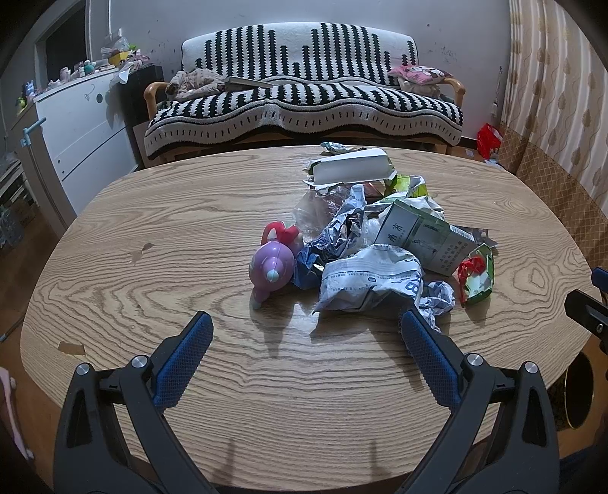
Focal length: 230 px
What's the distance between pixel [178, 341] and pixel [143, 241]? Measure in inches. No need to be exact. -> 11 inches
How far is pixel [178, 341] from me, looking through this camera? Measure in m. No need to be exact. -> 0.08 meters
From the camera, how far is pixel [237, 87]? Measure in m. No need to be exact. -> 0.93 meters
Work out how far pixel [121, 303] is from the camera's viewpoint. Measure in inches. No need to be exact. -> 8 inches
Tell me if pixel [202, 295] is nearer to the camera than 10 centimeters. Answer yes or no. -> no
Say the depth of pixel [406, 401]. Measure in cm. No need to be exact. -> 14 centimeters
